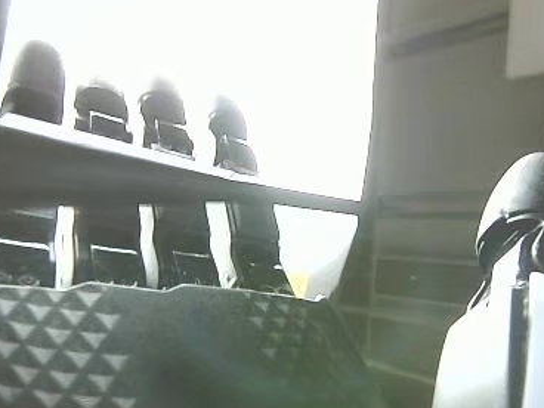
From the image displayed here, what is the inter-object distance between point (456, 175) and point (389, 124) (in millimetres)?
470

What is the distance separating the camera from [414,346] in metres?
2.471

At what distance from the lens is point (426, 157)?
243.8 cm

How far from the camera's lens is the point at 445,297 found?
235.6 centimetres

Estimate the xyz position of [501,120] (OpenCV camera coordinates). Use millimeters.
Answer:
(1022, -370, 2196)

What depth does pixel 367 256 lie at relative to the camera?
8.761 feet

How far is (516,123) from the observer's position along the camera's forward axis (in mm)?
2157

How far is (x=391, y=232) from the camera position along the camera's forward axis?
8.425 feet

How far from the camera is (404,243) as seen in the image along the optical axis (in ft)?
8.240

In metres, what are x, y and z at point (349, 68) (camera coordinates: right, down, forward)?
(0.108, -0.186, 0.707)

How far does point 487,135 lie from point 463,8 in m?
0.607

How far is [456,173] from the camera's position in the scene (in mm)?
2332

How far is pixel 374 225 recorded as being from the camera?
8.685 ft

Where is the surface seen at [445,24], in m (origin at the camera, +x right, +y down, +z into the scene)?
(0.825, -0.846, 2.404)
